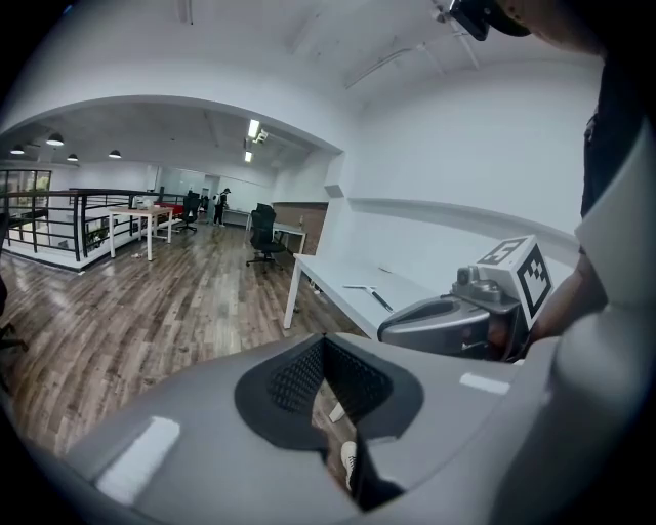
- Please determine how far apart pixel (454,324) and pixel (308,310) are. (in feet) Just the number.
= 6.2
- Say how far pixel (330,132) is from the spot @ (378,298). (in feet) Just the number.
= 7.3
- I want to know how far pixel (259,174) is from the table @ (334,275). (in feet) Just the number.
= 20.1
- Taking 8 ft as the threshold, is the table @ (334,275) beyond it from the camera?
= No.
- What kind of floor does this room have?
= The floor has wood-look planks in mixed brown and greyish tones.
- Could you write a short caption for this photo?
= A wide-angle view past a grey gripper into an open office with desks, chairs and a person in the background.
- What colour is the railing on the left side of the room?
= Black
